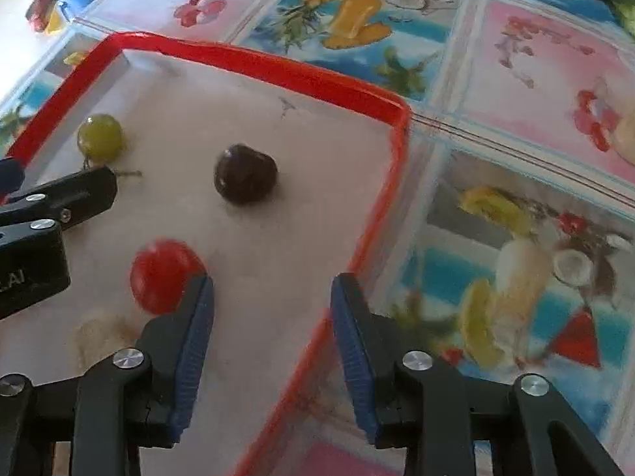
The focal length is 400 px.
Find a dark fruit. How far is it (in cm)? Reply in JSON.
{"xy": [246, 175], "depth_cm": 17.2}
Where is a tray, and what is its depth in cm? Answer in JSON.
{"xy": [185, 102], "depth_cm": 23.0}
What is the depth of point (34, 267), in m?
0.086
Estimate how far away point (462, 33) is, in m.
0.225
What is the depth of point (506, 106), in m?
0.191
